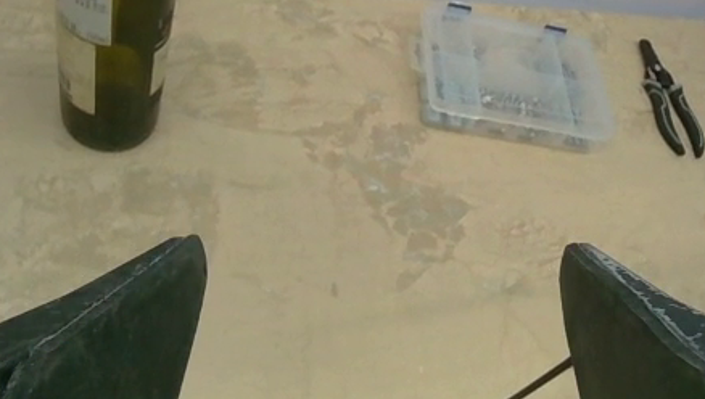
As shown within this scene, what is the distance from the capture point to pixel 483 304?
0.594m

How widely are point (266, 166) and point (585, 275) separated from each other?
1.612 ft

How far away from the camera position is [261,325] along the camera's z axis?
1.744 ft

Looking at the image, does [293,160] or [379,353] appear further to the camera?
[293,160]

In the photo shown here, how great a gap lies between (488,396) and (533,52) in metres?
0.373

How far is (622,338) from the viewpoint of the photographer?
10.3 cm

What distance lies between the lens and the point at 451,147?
67.1 cm

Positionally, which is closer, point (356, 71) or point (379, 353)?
point (379, 353)

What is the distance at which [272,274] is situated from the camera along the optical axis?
555mm

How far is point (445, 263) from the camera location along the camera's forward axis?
0.602 m

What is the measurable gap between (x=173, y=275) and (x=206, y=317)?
40.3cm

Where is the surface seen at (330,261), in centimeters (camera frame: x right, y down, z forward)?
(-1.6, 4.9, 57.3)

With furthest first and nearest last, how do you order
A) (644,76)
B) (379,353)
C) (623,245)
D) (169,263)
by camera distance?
(644,76) > (623,245) > (379,353) > (169,263)

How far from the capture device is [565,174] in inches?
27.38

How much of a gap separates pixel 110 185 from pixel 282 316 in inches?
6.55

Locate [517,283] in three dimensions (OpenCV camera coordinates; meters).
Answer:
(0.147, 0.074, 0.613)

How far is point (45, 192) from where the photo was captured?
1.763 ft

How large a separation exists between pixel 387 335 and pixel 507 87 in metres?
0.298

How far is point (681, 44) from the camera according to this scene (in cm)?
87.5

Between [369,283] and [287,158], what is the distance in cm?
13.1

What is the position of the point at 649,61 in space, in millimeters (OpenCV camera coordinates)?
(370, -170, 823)

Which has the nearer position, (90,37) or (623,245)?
(90,37)

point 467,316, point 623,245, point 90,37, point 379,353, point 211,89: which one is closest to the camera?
point 90,37
